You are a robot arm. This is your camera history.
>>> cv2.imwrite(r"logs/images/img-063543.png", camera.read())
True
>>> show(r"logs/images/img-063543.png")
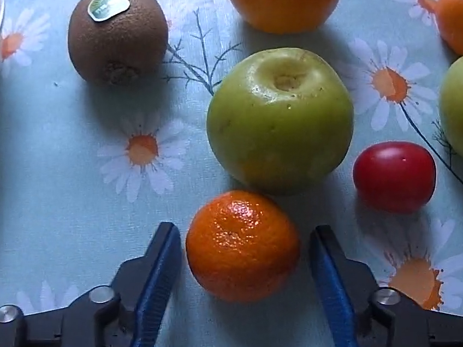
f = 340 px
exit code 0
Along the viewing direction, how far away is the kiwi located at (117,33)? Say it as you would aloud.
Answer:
thirteen centimetres
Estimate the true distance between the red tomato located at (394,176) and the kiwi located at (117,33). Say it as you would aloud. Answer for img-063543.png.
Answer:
thirteen centimetres
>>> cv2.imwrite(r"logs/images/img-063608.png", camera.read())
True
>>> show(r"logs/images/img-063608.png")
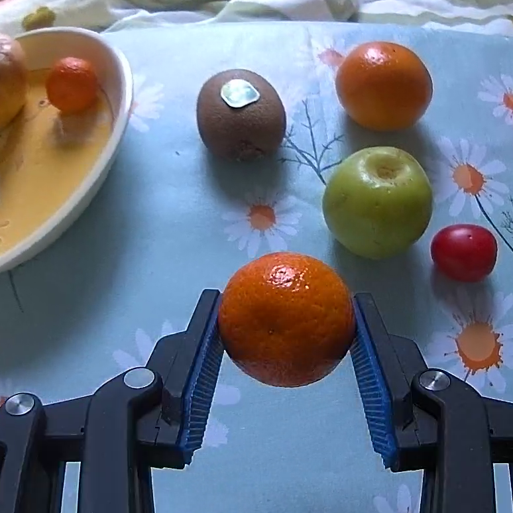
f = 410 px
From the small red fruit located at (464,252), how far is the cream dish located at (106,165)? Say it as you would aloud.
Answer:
eighteen centimetres
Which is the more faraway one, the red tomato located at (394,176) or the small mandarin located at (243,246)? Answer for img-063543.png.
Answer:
the red tomato
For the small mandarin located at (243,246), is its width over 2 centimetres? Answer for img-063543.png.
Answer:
yes
